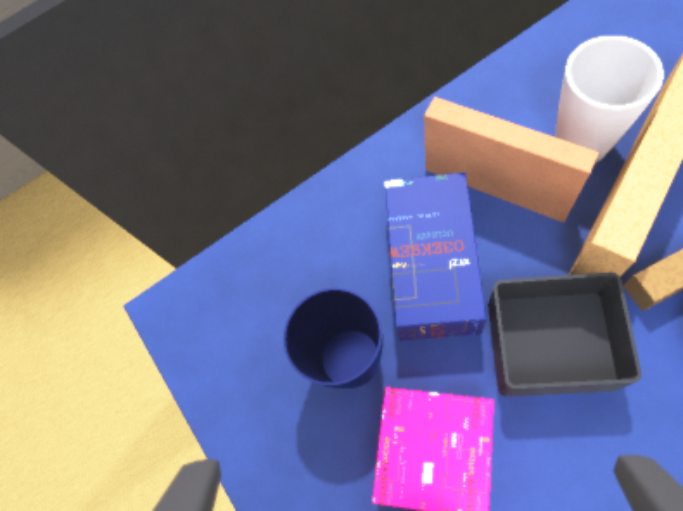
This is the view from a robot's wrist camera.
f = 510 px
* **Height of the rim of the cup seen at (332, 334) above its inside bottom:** 3 in
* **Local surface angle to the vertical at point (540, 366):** 90 degrees
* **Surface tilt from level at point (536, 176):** 90 degrees
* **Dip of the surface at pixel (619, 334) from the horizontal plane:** 89 degrees
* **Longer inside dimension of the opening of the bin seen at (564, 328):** 4 in
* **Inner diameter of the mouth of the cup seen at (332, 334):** 3 in
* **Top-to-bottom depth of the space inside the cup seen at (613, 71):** 4 in
